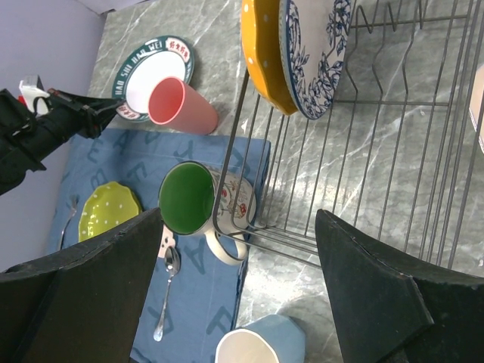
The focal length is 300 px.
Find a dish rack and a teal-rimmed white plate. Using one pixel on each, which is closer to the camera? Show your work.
Dish rack: at (390, 160), depth ≈ 38.3 cm
Teal-rimmed white plate: at (165, 56), depth ≈ 62.1 cm
Compare the depths: 38.3 < 62.1
Answer: dish rack
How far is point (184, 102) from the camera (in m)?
0.44
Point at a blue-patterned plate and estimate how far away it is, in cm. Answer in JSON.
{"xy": [313, 26], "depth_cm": 33.9}
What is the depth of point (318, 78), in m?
0.39
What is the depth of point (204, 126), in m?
0.51
